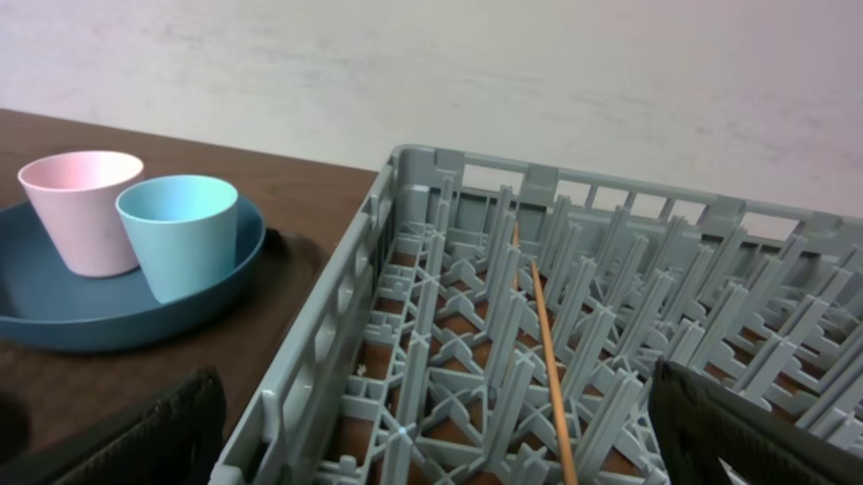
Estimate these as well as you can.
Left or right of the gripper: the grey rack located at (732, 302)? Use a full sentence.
Horizontally, the grey rack located at (732, 302) is offset from the gripper to the right.

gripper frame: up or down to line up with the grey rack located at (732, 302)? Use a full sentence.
To aim directly at the grey rack located at (732, 302), the end effector must shift, in its own frame, down.

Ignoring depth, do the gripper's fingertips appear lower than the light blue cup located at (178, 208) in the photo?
Yes.

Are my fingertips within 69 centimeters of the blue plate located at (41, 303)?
yes

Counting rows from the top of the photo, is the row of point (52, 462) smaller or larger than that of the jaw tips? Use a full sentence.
The row number is larger for point (52, 462).

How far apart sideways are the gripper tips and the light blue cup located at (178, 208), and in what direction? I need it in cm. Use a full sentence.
To line the gripper up with the light blue cup located at (178, 208), it needs to move 19.4 centimeters to the left.

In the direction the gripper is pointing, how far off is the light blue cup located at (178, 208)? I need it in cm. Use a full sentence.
The light blue cup located at (178, 208) lies ahead of the gripper tips, along the gripper axis, by 24.4 centimeters.

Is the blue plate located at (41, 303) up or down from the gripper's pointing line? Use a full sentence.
For pointing at the blue plate located at (41, 303), the required vertical shift in the gripper's own frame is down.

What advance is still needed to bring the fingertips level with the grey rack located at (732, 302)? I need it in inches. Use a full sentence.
Depth-wise, along the approach, the grey rack located at (732, 302) lies in front of the fingers by 7.8 inches.

